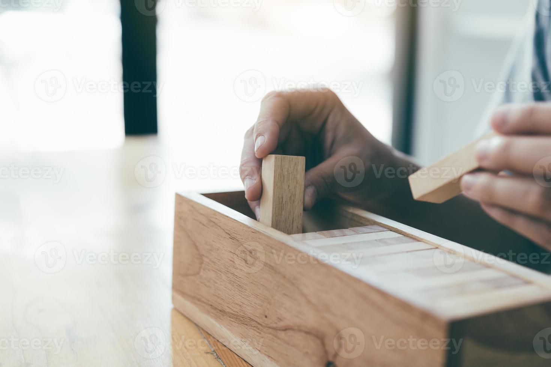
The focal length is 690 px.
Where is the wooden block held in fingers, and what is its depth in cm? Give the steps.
Pixel: (445, 175)
Edge pixels: (415, 199), (494, 135)
Apparent size = √((494 − 415)² + (199 − 135)²) = 102 px
Actual size ≈ 6.0 cm
Depth = focal length × actual size / apparent size = 690 × 6.0 / 102 = 40.6 cm
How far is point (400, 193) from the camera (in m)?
0.595
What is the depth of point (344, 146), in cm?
55.5
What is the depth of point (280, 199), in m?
0.439
